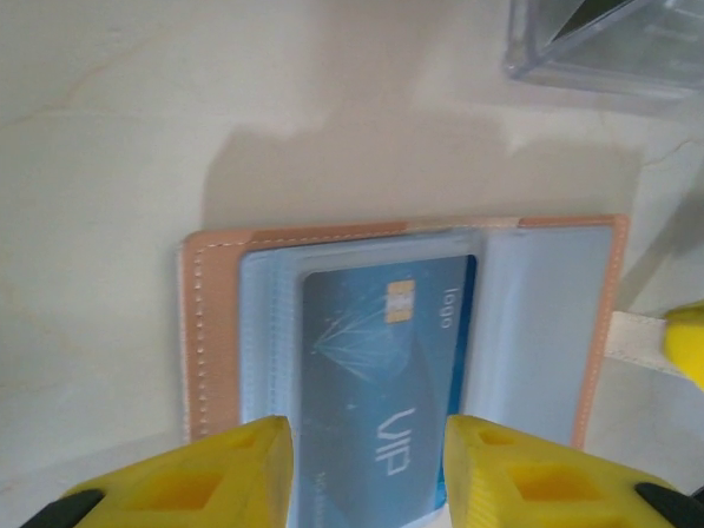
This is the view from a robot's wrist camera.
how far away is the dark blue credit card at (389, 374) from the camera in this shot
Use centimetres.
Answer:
12.3 centimetres
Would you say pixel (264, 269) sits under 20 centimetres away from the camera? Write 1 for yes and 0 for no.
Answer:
1
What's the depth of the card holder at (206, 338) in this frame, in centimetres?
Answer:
10.7 centimetres
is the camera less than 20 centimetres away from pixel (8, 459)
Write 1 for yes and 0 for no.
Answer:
1
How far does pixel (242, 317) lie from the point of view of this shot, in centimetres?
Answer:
11.0 centimetres
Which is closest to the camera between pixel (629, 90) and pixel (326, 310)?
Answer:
pixel (326, 310)
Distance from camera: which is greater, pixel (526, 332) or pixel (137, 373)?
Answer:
pixel (526, 332)
